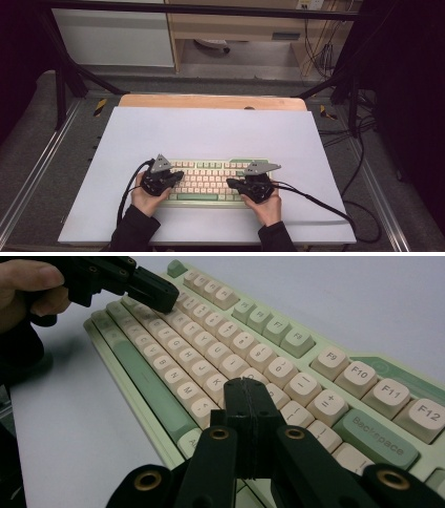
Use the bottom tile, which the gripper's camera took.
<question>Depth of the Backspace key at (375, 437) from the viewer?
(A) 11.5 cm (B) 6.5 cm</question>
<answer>(A)</answer>
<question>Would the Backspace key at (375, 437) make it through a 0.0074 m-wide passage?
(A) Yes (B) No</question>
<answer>(B)</answer>
